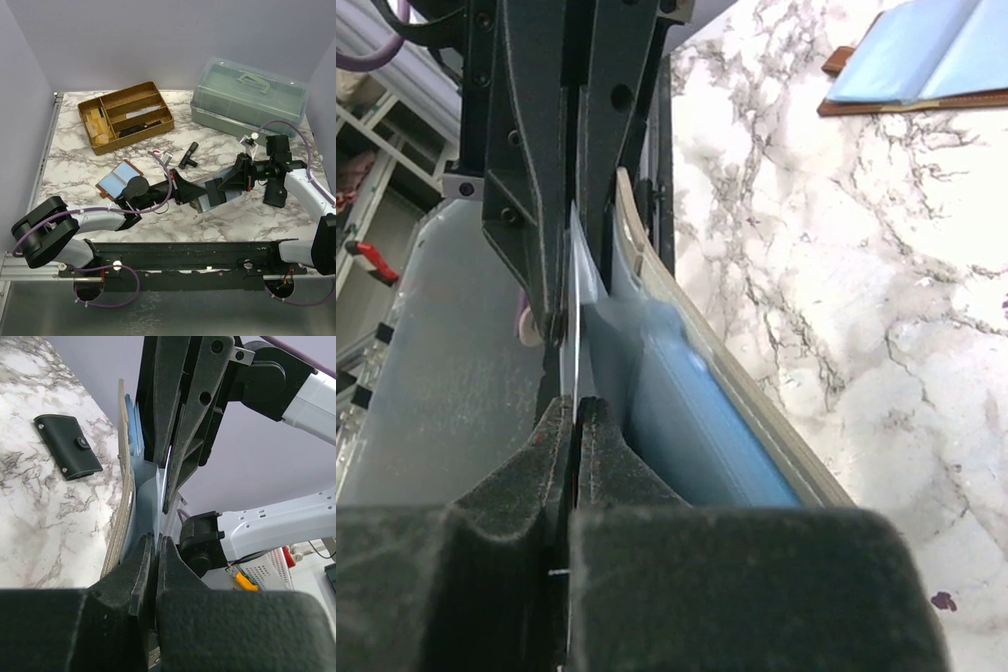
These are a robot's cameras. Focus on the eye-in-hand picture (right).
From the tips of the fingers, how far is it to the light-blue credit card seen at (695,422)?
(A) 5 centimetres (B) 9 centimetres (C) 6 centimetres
A
